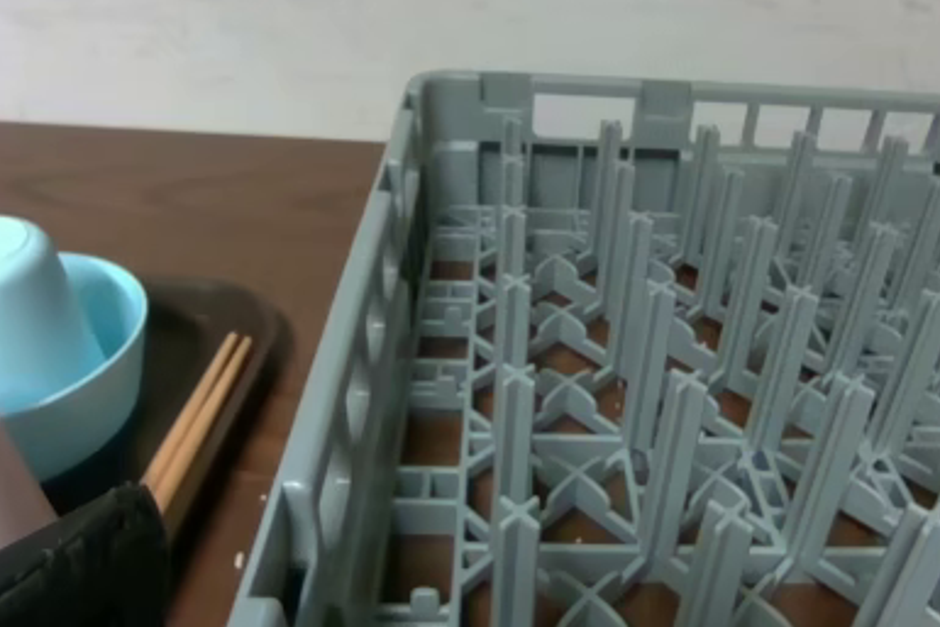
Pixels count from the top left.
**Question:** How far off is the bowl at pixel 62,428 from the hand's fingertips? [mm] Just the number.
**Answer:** 258

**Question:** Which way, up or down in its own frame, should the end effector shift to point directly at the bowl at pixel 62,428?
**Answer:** down

